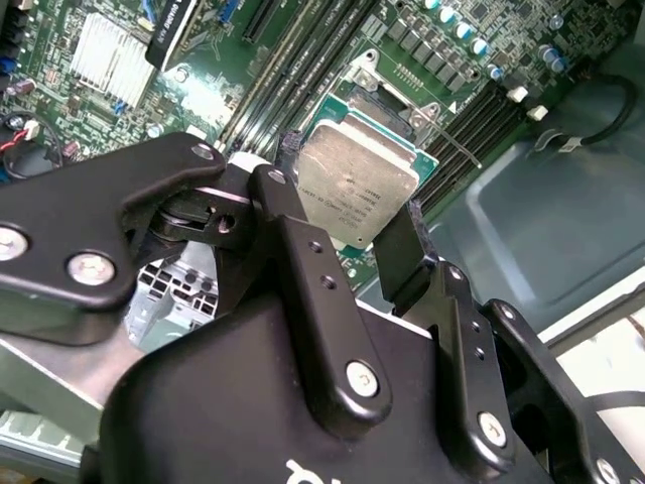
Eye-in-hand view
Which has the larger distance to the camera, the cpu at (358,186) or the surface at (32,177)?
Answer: cpu at (358,186)
